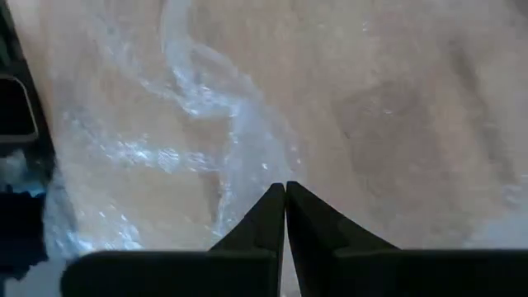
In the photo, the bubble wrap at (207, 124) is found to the left of the gripper.
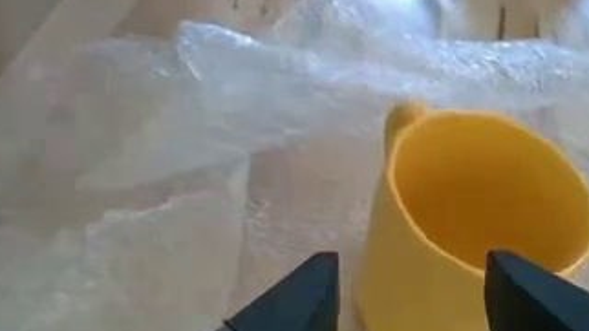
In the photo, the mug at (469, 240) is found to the right of the gripper.
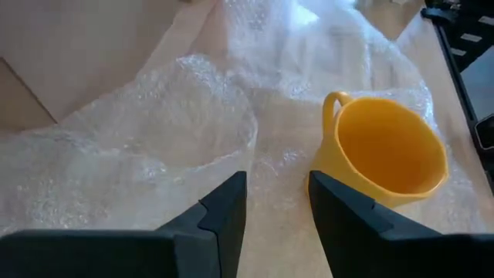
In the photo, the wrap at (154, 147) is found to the left of the gripper.
